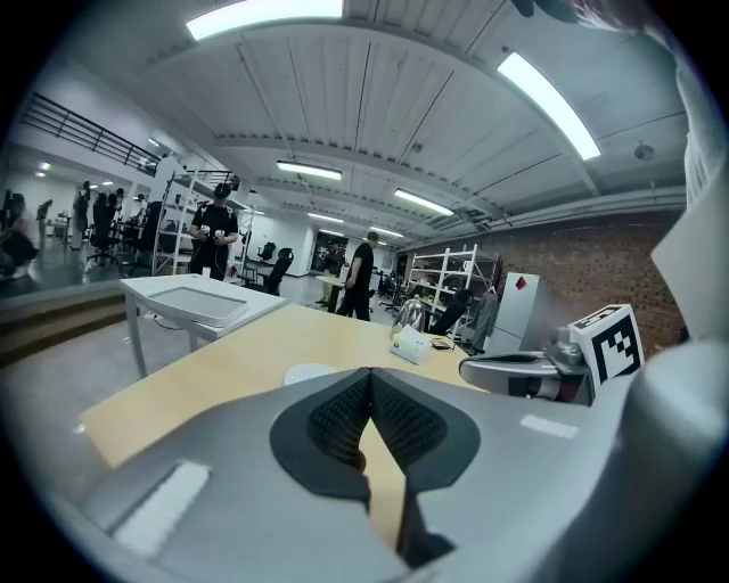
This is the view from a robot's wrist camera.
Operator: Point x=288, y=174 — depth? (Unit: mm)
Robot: The camera is 3413 millimetres from point x=288, y=174.
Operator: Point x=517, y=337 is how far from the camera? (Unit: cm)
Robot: About 180.3 centimetres.
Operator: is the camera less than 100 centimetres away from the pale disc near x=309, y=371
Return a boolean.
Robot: true
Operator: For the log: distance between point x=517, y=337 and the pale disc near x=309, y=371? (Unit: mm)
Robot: Approximately 2579 millimetres.
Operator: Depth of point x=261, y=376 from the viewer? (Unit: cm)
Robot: 34.2 centimetres or so.
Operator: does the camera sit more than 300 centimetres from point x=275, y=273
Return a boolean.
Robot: false
